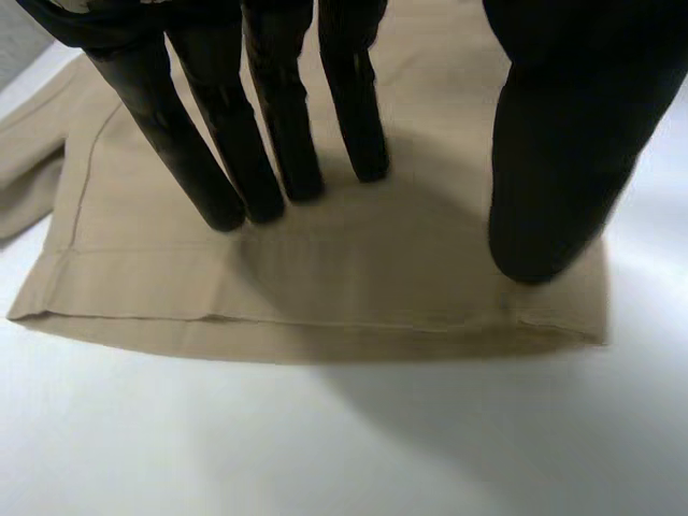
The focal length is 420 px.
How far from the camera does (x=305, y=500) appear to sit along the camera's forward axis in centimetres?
13.7

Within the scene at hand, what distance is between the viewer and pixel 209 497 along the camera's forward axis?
149 mm

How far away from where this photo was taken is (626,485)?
0.11 meters
